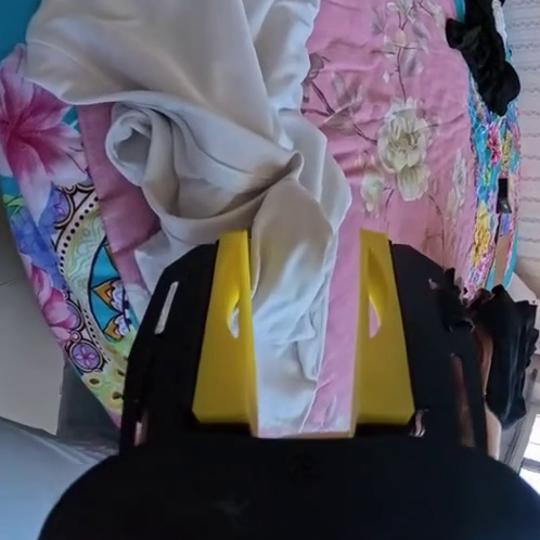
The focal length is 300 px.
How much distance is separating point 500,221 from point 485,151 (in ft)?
1.637

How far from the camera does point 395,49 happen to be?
45.7 cm

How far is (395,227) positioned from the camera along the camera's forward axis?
538 millimetres

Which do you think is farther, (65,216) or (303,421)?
(303,421)

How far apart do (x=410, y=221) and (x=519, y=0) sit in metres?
2.173

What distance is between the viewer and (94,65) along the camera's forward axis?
0.648 feet

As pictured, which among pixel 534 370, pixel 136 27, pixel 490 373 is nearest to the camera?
pixel 136 27

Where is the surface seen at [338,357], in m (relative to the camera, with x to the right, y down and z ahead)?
(0.112, 0.147, 0.489)

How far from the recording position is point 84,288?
27.6 cm

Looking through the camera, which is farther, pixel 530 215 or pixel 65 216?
pixel 530 215

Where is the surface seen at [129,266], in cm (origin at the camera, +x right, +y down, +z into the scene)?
(-13.5, -0.1, 27.6)

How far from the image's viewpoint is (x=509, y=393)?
1.729 feet

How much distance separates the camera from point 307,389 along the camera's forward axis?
1.401 feet

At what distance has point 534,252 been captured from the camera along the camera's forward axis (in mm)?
1749

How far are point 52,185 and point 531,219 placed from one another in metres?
2.582

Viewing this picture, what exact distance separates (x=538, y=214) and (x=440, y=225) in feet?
5.926

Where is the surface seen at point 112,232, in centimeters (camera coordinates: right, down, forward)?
(-14.8, -3.2, 26.2)

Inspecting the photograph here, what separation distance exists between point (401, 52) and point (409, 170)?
0.251 m

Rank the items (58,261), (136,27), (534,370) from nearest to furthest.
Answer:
1. (136,27)
2. (58,261)
3. (534,370)

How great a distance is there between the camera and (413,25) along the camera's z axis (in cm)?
47.9

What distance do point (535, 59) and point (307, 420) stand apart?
7.969 ft

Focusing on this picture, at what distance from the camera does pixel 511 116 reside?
1.247 meters

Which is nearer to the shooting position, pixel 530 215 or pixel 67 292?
pixel 67 292
